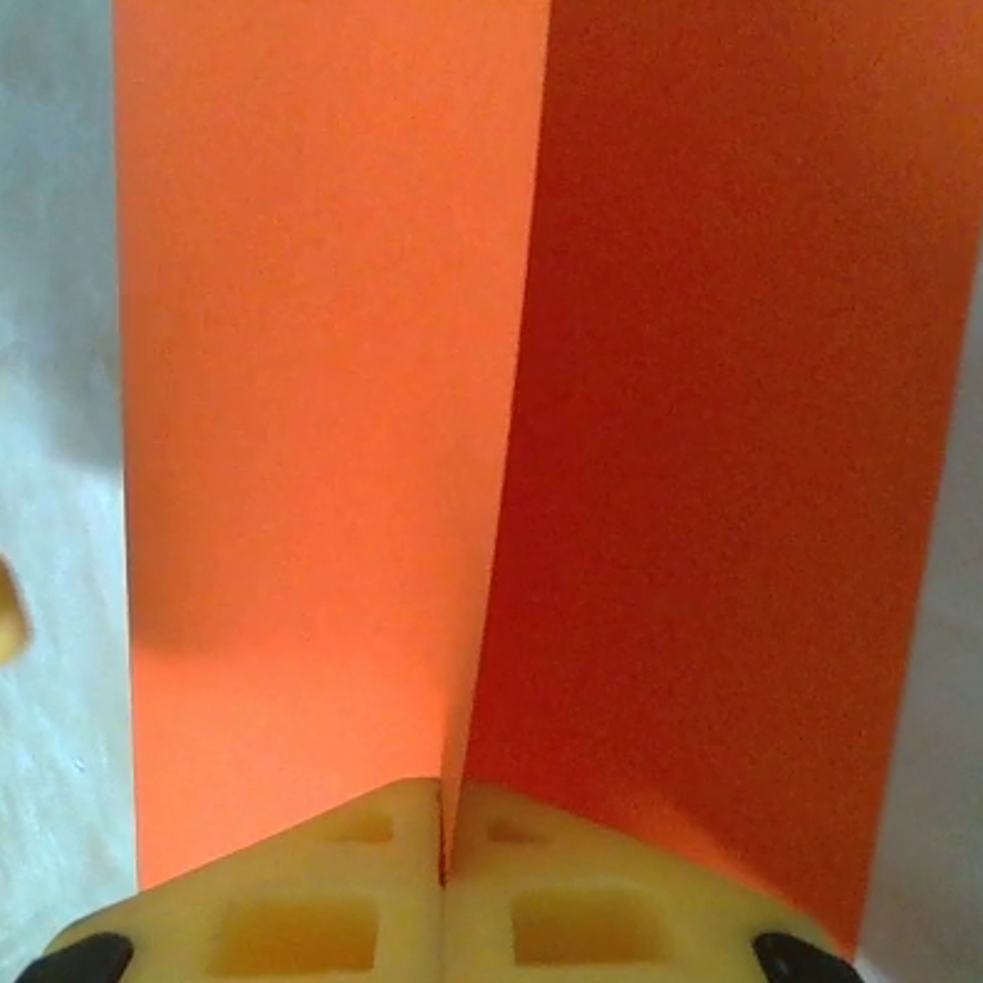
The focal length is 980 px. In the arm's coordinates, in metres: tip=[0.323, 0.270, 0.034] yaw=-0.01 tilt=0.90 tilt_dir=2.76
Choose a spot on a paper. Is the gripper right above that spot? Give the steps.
Paper: at (726, 380)
Going straight down, the gripper lands at: (588, 762)
Gap right in the picture ≈ 0.016 m
Gap up in the picture ≈ 0.043 m
Picture right, in the arm's axes = (cos(yaw), sin(yaw)) = (cos(-0.01), sin(-0.01)) = (1.000, -0.010)
Picture up, in the arm's axes = (-sin(yaw), cos(yaw)) = (0.010, 1.000)
Move = gap right · picture right + gap up · picture up = 0.016 · (1.000, -0.010) + 0.043 · (0.010, 1.000) = (0.016, 0.043) m
Target = tip + move = (0.323, 0.270) + (0.016, 0.043) = (0.339, 0.313) m
Distance to move = √(0.016² + 0.043²) = 0.046 m
Lined up (within 0.02 m)? 0.046 ≥ 0.02, so no
